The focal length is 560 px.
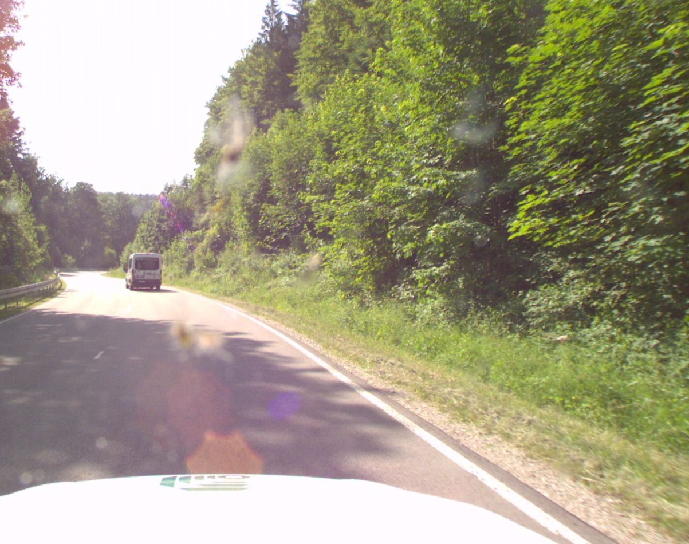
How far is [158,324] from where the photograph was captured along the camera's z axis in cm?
1419

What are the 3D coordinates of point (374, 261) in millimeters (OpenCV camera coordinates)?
(757, -332, 18341)

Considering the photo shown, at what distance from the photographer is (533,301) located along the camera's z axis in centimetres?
1066

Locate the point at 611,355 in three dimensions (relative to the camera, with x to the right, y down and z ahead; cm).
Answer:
(334, 109, 855)

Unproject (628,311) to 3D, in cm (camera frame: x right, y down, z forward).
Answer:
(394, 56, 954)

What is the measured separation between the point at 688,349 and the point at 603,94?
337cm

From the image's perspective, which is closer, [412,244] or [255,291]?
[412,244]

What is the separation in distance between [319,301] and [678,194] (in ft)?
45.9

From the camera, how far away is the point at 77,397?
609cm

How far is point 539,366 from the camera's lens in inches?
344

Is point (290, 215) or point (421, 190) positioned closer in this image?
point (421, 190)

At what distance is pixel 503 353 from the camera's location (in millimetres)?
9498

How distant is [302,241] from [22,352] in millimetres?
23911

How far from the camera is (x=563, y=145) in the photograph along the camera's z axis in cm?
1012

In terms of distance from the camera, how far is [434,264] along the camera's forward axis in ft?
45.8

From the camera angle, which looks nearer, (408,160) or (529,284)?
(529,284)

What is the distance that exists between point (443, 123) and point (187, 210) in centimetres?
6394

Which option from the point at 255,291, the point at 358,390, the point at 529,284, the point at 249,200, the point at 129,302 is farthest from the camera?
the point at 249,200

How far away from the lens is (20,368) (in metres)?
7.69

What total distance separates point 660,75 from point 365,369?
4.73m

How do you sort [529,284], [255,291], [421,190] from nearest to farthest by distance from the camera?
[529,284]
[421,190]
[255,291]

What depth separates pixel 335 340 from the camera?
37.0 ft

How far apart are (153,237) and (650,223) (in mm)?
71222
